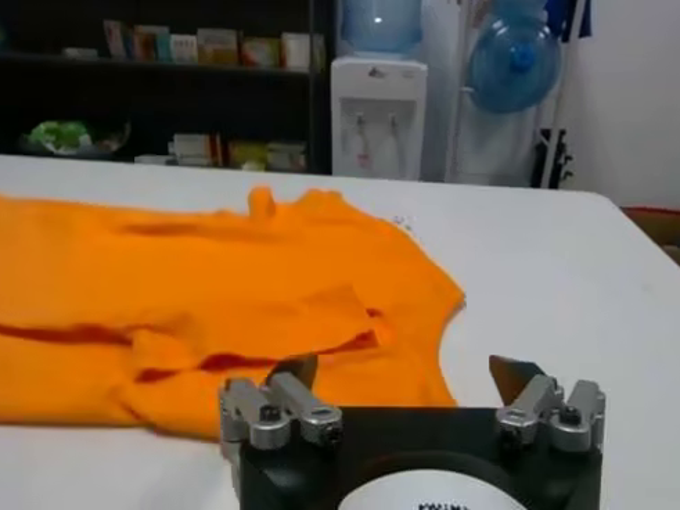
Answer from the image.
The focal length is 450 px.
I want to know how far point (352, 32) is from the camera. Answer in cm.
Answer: 145.5
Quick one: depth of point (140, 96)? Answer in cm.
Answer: 189.8
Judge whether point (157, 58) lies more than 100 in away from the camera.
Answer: No.
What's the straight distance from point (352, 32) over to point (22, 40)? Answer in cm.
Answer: 131.1
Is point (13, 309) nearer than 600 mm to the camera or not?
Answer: Yes.
